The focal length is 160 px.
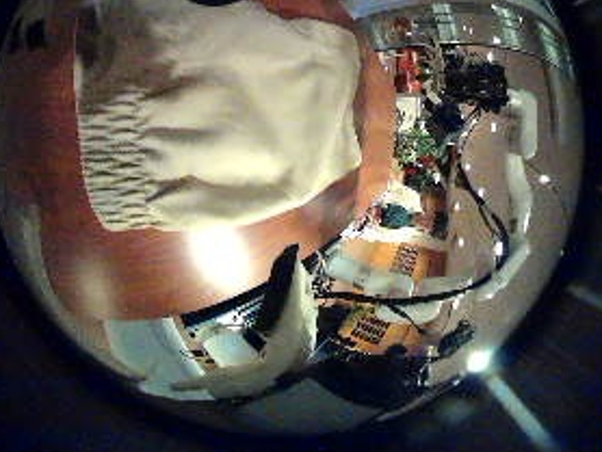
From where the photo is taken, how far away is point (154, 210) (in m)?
0.08

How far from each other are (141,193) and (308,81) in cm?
21.9

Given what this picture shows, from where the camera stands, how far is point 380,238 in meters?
1.44

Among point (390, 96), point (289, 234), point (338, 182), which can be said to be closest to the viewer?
point (289, 234)

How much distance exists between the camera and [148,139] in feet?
0.19

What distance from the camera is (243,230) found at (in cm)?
21.8

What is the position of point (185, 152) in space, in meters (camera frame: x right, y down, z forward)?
(-0.069, -0.036, 0.076)

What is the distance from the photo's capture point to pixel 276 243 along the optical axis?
0.28 m

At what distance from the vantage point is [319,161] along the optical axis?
0.21m

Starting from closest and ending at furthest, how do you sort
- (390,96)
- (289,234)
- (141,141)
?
1. (141,141)
2. (289,234)
3. (390,96)

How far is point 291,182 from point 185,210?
128 mm

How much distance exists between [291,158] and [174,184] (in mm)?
140

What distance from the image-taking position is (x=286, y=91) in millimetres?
142

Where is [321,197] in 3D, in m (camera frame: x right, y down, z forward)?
(0.042, -0.055, 0.338)

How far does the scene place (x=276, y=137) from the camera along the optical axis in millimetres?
157

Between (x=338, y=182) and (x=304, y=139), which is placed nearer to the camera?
(x=304, y=139)

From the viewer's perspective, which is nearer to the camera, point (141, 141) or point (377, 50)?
point (141, 141)

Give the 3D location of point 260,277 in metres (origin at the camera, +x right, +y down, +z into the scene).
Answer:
(-0.065, 0.093, 0.297)

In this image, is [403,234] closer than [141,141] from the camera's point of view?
No

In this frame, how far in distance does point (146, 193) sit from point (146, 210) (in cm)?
1.2

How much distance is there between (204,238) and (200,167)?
0.11 metres

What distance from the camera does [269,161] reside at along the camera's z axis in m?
0.16

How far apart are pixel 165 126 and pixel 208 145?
0.03m
